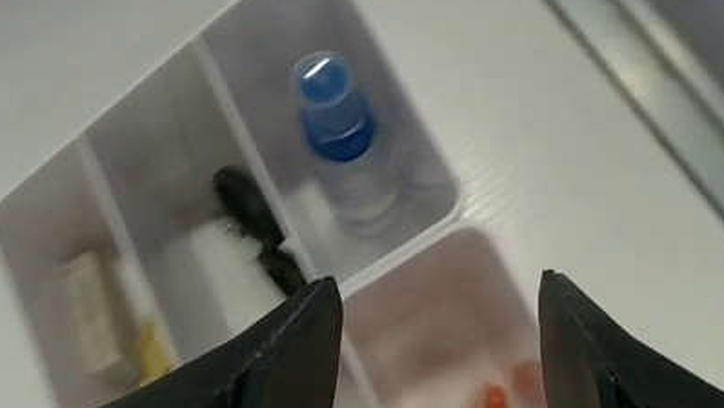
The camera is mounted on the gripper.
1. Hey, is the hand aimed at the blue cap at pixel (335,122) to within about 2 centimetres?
no
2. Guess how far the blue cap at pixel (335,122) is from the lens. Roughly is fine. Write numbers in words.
twenty-one centimetres
